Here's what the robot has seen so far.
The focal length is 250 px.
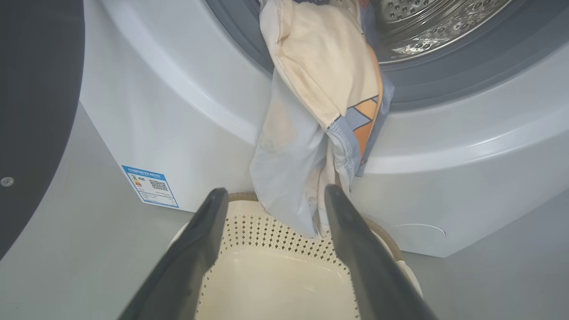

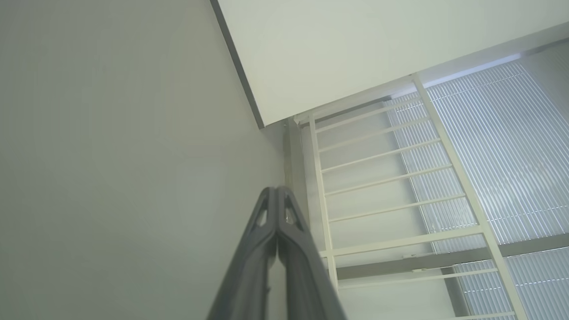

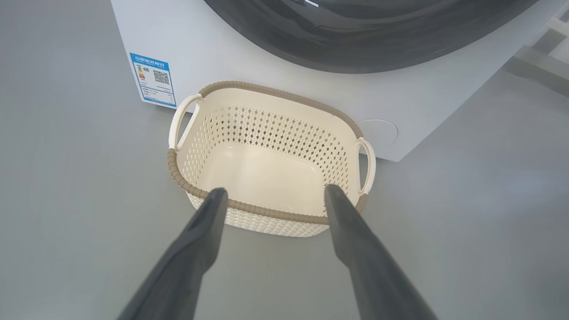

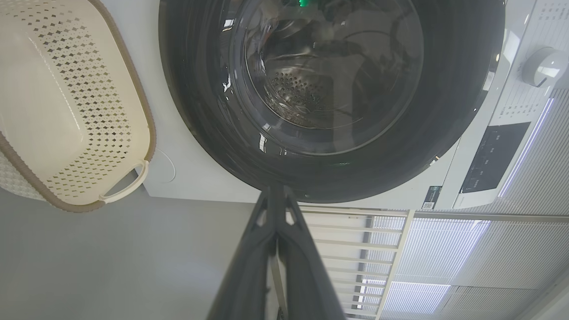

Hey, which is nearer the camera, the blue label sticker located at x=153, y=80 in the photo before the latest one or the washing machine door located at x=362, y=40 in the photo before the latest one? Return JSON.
{"value": "washing machine door"}
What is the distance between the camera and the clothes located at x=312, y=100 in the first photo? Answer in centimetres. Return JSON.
{"value_cm": 19.0}
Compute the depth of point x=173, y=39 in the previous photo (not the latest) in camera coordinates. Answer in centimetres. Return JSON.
{"value_cm": 34.3}
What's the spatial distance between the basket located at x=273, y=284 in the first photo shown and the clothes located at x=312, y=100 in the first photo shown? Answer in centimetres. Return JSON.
{"value_cm": 31.8}
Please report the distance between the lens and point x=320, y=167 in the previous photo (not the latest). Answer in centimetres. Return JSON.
{"value_cm": 48.9}
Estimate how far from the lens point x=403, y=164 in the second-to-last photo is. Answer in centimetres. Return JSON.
{"value_cm": 56.6}
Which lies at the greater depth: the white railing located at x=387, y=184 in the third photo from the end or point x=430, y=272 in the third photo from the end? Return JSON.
{"value": "white railing located at x=387, y=184 in the third photo from the end"}
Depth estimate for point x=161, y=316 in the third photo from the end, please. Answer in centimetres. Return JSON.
{"value_cm": 59.9}
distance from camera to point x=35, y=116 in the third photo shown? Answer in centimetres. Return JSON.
{"value_cm": 41.0}
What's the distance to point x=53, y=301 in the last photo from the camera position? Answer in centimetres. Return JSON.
{"value_cm": 38.4}
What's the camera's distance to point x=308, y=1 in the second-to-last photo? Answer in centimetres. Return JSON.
{"value_cm": 27.2}
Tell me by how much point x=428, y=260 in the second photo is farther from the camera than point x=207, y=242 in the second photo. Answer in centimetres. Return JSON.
{"value_cm": 26.0}
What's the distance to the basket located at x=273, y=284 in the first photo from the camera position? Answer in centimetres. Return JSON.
{"value_cm": 39.0}
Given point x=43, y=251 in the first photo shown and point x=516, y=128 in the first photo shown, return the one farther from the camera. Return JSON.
{"value": "point x=43, y=251 in the first photo shown"}
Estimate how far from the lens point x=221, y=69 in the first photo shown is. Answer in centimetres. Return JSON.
{"value_cm": 22.0}
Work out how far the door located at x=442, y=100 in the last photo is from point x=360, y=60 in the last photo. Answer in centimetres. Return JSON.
{"value_cm": 12.8}
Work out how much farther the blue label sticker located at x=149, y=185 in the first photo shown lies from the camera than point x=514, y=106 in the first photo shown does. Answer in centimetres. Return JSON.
{"value_cm": 19.0}
